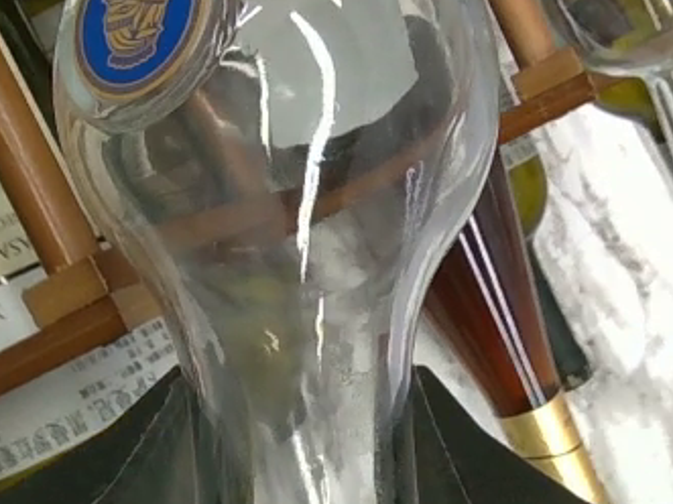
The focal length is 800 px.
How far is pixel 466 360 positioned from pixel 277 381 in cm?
20.7

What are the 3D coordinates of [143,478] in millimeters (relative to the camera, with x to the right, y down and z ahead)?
(-23, 27, 93)

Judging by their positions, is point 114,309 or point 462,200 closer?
point 462,200

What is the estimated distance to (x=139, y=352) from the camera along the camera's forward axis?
0.216 metres

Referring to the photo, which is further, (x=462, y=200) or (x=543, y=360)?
(x=543, y=360)

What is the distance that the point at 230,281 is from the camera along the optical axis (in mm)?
126

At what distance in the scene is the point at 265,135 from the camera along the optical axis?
125 mm

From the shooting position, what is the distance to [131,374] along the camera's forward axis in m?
0.213

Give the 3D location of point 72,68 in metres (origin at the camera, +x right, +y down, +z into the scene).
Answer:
(-0.045, -0.031, 0.137)

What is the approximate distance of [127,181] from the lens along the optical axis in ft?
0.430

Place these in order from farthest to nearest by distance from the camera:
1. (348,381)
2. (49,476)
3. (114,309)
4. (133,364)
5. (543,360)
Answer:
(543,360), (133,364), (114,309), (348,381), (49,476)

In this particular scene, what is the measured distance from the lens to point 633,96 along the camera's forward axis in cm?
36.2

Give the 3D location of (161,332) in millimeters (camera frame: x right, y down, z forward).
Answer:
(-49, 23, 223)

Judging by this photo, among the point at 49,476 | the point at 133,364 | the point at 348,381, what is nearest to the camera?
the point at 49,476

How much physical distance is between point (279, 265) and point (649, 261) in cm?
51.4

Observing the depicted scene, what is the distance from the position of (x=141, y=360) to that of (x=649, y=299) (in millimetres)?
454

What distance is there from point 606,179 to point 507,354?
0.308 m

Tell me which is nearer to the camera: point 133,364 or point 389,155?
point 389,155

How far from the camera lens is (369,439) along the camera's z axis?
123mm

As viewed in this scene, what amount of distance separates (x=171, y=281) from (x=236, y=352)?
17mm

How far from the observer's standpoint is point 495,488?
0.285 ft

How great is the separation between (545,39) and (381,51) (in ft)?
0.419

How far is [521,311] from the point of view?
31.3 centimetres
